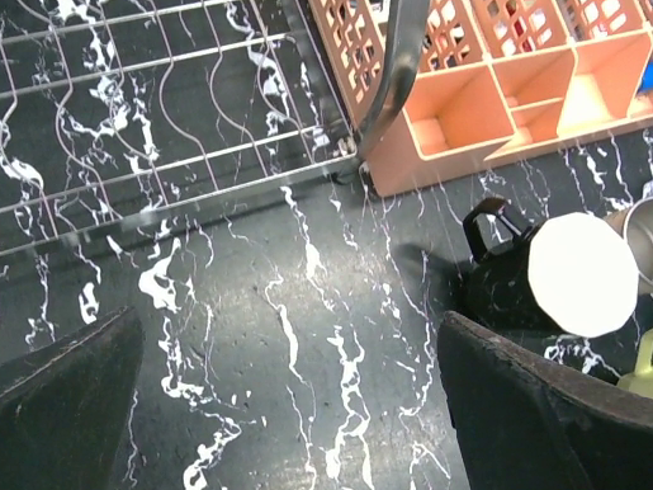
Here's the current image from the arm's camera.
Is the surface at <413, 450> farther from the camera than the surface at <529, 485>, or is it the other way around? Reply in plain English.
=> When the surface at <413, 450> and the surface at <529, 485> are compared by camera distance, the farther is the surface at <413, 450>.
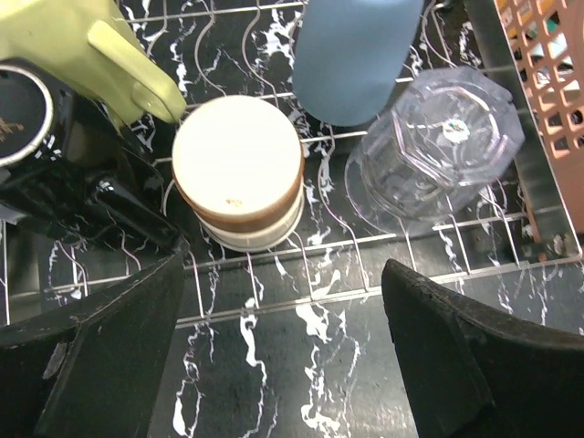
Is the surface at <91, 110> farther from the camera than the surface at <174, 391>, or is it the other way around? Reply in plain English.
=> When the surface at <91, 110> and the surface at <174, 391> are compared by camera distance, the farther is the surface at <174, 391>.
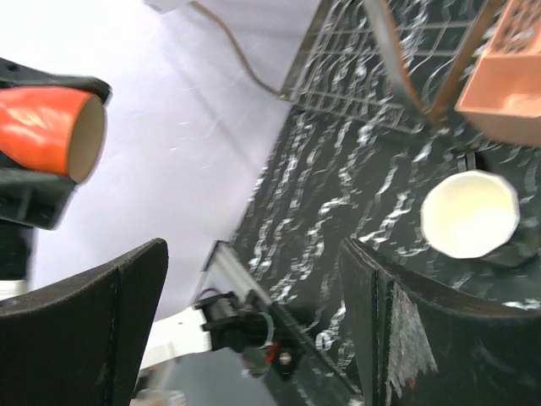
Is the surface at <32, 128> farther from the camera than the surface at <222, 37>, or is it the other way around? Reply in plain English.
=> When the surface at <32, 128> and the surface at <222, 37> are compared by camera distance, the farther is the surface at <222, 37>.
